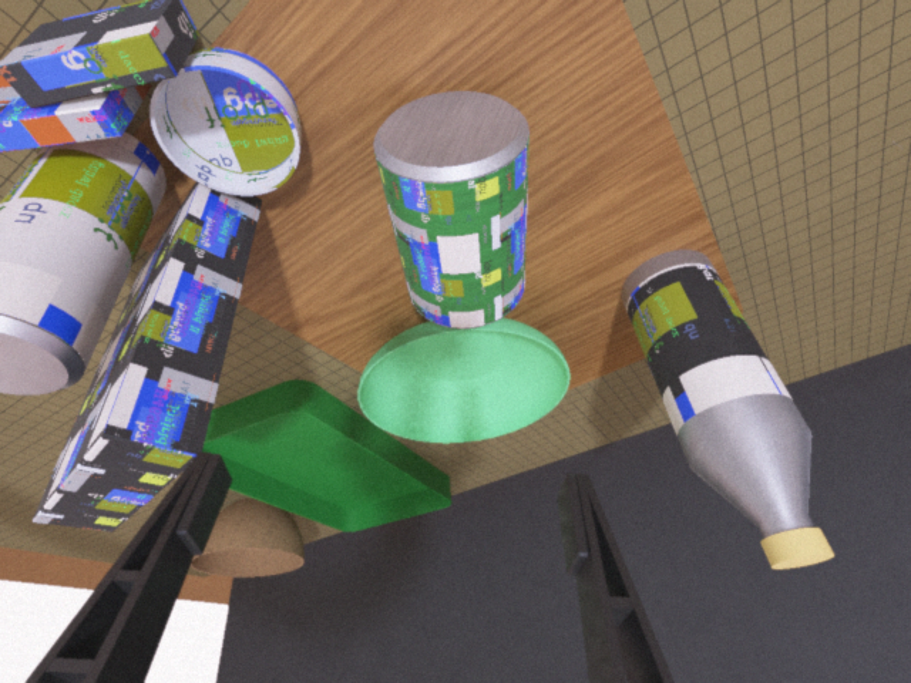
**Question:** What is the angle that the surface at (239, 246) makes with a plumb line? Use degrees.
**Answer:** 0 deg

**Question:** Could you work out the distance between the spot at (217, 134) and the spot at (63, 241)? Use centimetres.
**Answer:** 9.3 cm

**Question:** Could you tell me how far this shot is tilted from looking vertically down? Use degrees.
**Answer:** 53 deg

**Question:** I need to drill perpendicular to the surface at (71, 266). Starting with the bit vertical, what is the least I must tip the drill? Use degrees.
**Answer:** 90 deg

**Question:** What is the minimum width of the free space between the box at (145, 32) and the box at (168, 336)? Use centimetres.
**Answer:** 6.1 cm

